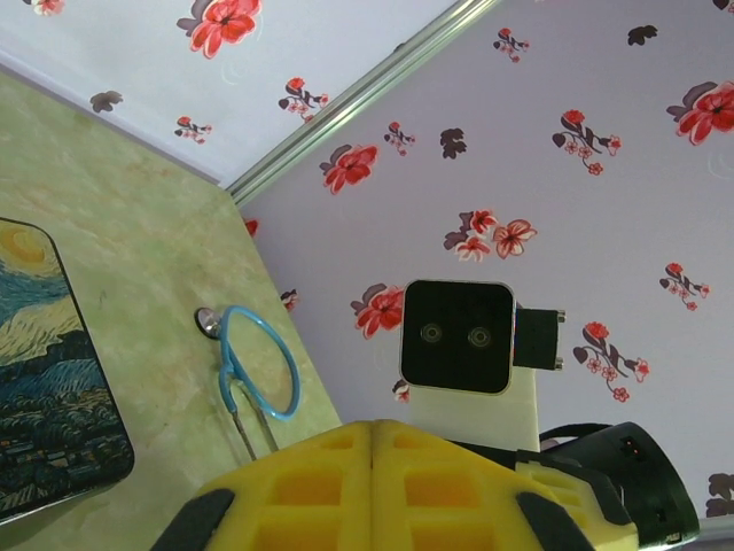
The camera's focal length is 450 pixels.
the surface at (533, 466) observed depth = 13.7cm
more remote of the surface at (126, 318) and the surface at (610, 210) = The surface at (610, 210)
distance from the surface at (126, 318) to the surface at (504, 33) = 75.3cm
the surface at (504, 33) camera distance = 78.7cm
depth at the surface at (588, 24) = 74.1cm
depth to the surface at (164, 126) = 70.6cm
estimated depth of the surface at (458, 204) = 77.0cm
